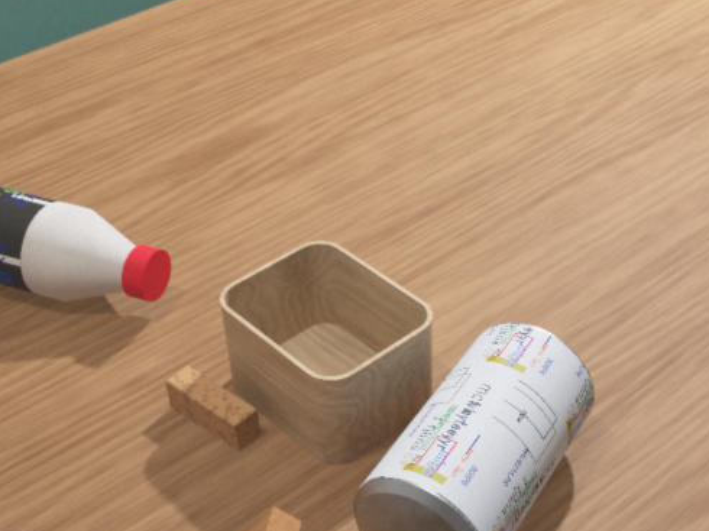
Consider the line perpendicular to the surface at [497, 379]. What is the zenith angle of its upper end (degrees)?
0 degrees
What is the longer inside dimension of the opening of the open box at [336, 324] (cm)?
8.9 cm
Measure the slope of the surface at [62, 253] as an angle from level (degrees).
53 degrees
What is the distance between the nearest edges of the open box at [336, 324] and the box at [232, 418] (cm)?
1.0 cm
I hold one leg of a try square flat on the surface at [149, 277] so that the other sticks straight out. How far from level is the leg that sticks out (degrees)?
1 degree
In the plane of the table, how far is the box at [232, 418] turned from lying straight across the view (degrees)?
42 degrees
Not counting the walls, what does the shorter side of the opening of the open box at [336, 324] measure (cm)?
7.0 cm
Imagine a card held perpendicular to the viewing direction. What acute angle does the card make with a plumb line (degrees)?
38 degrees
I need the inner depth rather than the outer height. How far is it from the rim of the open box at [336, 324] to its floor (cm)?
5.6 cm
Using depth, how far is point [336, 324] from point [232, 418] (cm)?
10.2 cm
